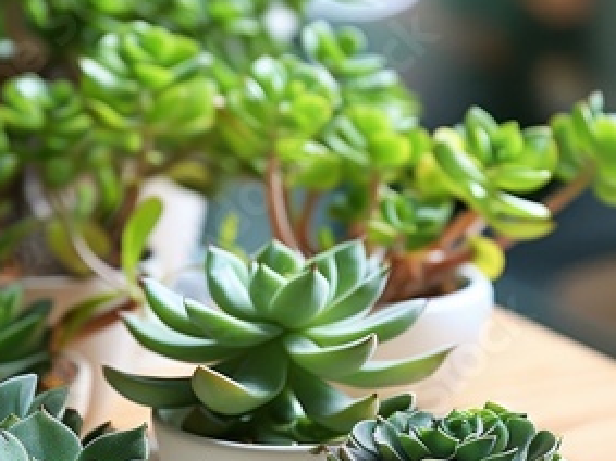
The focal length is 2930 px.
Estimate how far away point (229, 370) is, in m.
1.108
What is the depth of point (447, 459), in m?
1.009
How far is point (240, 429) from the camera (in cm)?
111.3
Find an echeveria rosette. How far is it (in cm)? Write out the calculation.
Location: (275, 346)
Edge pixels: (105, 372), (440, 351)
Span in the image = sqrt((440 - 105)^2 + (372 - 351)^2) = 336 px
Real span ≈ 12.7 cm
Depth = focal length * real span / span in the image = 2930 * 12.7 / 336 = 110.7 cm
